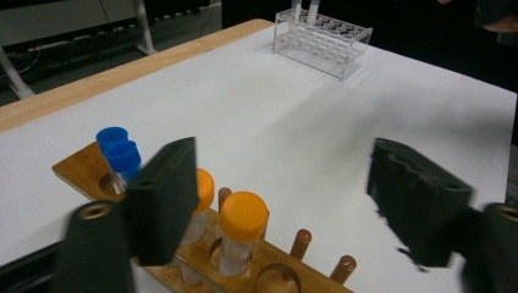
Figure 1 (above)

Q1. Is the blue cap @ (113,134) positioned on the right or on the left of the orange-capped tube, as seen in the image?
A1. left

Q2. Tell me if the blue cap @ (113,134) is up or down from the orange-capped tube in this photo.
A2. up

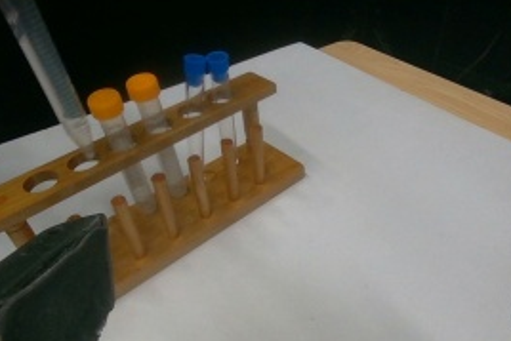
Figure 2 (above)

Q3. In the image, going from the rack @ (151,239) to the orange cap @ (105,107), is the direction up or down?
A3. up

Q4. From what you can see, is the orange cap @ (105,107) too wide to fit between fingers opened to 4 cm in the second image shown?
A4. no

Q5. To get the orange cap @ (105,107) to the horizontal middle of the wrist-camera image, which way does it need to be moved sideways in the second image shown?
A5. right

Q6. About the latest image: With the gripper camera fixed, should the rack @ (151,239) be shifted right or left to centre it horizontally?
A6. right

